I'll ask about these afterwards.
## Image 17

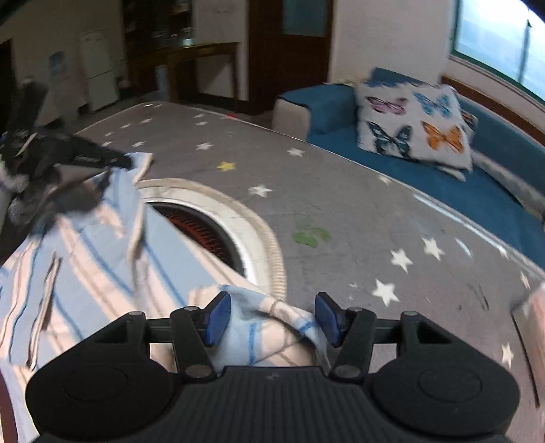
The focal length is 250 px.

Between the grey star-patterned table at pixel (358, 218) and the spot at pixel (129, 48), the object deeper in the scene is the spot at pixel (129, 48).
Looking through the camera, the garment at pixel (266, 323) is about 15 cm away.
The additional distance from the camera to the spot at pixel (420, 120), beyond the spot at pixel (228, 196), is 68 cm.
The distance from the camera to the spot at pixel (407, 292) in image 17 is 19 cm.
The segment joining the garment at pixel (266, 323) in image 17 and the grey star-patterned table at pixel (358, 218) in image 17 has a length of 16 cm.
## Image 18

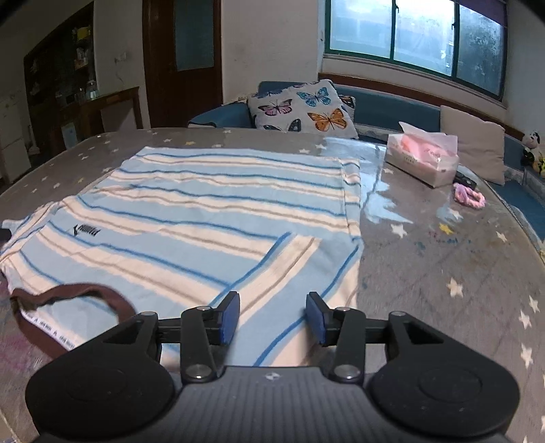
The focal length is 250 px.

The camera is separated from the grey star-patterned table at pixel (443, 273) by 20 cm.
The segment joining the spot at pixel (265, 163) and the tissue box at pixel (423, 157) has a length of 26 cm.
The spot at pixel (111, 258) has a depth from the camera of 21 cm.
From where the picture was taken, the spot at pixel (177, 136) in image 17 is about 40 cm away.
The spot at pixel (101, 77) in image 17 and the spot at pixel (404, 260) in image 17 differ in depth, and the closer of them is the spot at pixel (404, 260) in image 17.
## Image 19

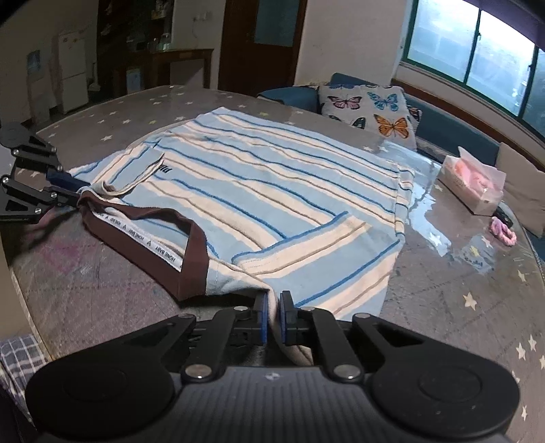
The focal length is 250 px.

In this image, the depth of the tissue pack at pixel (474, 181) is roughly 33 cm.
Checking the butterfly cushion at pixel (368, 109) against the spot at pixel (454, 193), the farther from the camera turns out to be the butterfly cushion at pixel (368, 109).
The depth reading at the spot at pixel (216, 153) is 34 cm.
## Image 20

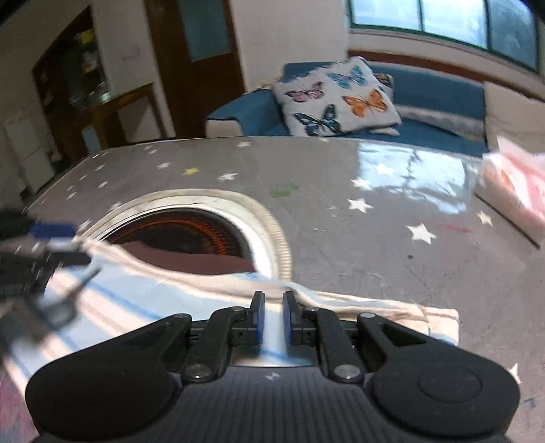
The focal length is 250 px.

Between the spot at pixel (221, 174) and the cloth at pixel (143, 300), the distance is 20 cm.
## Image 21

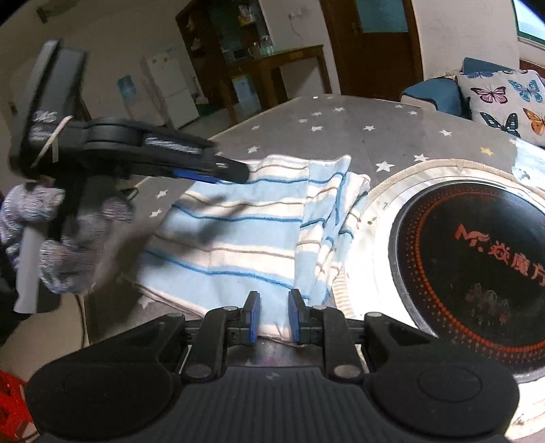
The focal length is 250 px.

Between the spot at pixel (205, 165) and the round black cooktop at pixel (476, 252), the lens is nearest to the spot at pixel (205, 165).
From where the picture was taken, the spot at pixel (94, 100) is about 292 cm away.
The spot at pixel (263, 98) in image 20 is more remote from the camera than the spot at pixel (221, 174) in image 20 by 91 cm.
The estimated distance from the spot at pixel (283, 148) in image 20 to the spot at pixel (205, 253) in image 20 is 22 cm.
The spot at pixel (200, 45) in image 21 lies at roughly 325 cm from the camera.
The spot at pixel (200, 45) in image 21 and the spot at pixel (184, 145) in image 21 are 461 cm apart.
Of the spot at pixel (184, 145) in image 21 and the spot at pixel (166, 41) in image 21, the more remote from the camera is the spot at pixel (166, 41) in image 21.
